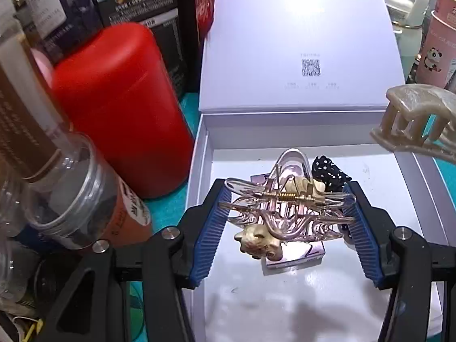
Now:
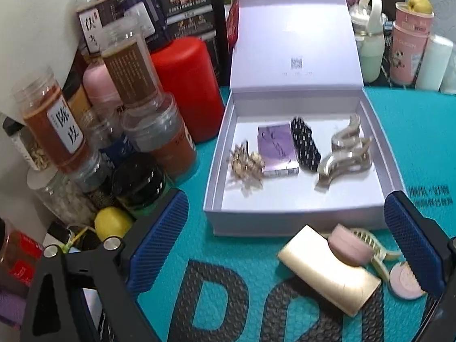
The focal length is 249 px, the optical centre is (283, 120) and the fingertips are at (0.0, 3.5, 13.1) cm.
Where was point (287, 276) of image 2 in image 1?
out of view
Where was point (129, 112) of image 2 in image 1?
[30, 186]
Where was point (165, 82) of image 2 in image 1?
[82, 116]
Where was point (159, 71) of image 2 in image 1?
[69, 96]
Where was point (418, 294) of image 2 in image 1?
out of view
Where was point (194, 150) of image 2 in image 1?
[147, 223]
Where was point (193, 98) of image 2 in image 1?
[136, 134]
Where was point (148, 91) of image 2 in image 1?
[45, 150]
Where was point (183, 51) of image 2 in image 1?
[114, 53]
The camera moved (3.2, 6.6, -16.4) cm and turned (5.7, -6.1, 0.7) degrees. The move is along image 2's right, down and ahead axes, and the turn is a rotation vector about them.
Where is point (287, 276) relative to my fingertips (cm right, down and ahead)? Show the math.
In image 1: out of view, so can't triangulate
Depth by eye ≈ 23.3 cm
Right of the camera ≈ 0.4 cm
Down from the camera ≈ 17.1 cm
From the fingertips = (right, down, depth) - fingertips = (0.4, 17.1, 23.3) - (0.0, 3.5, 13.1) = (0.4, 13.6, 10.2) cm
Between the fingers? no
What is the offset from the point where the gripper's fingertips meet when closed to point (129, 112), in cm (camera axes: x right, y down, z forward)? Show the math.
In image 1: (30, 186)
Lens distortion: too large to triangulate
Depth by eye ≈ 27.4 cm
Right of the camera ≈ -19.6 cm
Down from the camera ≈ -1.0 cm
From the fingertips = (right, down, depth) - fingertips = (-19.6, -1.0, 27.4) - (0.0, 3.5, 13.1) = (-19.6, -4.5, 14.3) cm
Between the fingers? no
